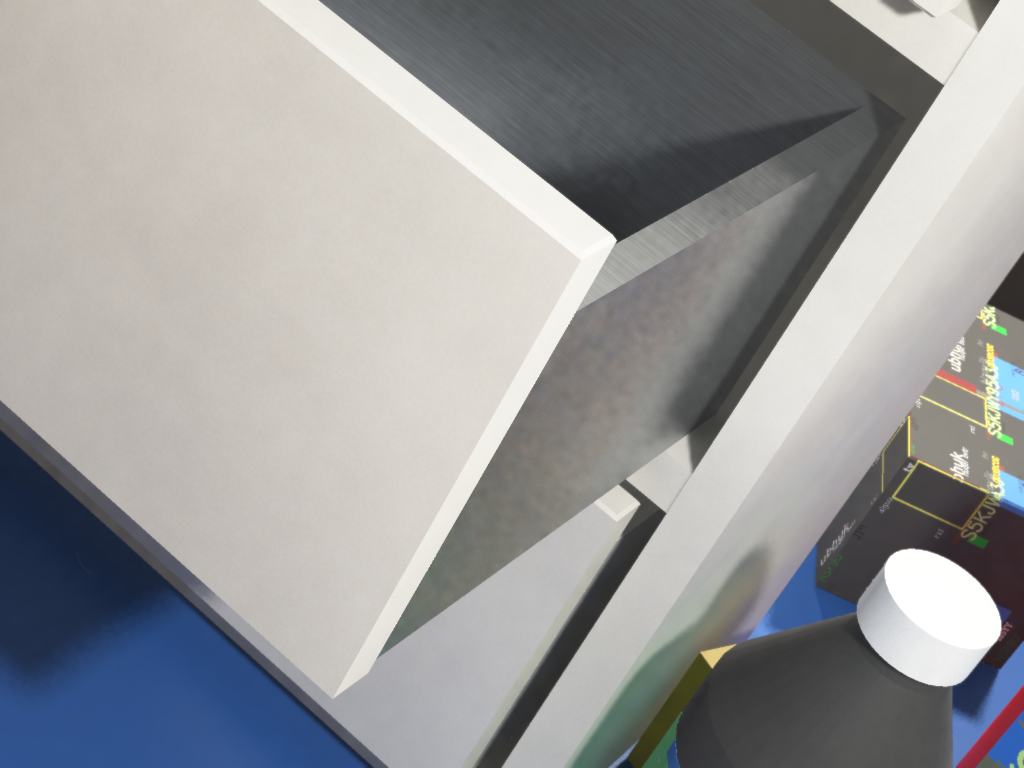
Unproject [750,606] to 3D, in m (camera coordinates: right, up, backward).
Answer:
(0.073, -0.068, -0.705)

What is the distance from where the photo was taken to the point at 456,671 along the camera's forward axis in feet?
1.979

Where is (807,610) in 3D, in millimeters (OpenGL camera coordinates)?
(102, -78, -788)

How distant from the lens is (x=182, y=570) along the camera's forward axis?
2.121ft

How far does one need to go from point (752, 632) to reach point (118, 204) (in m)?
0.376

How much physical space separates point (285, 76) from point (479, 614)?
0.223 meters

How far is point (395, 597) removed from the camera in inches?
17.06

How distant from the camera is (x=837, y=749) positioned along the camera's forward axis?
52.1cm

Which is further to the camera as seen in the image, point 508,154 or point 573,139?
point 573,139

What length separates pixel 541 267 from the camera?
0.387 metres

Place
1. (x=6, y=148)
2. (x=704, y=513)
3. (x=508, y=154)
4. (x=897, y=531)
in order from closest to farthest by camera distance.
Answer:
1. (x=508, y=154)
2. (x=6, y=148)
3. (x=704, y=513)
4. (x=897, y=531)

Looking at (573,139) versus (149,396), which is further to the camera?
(573,139)

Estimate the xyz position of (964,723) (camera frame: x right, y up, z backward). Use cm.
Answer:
(15.4, -11.5, -77.8)

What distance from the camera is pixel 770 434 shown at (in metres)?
0.541

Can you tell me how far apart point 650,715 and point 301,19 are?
0.338 metres

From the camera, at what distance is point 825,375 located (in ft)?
1.732

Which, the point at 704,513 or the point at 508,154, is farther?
the point at 704,513

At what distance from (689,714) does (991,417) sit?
0.953 ft

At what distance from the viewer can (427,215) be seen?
15.60 inches

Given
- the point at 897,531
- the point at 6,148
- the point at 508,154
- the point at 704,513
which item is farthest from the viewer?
the point at 897,531

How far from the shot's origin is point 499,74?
1.881ft

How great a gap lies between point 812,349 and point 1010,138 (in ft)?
0.213

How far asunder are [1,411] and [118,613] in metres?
0.069
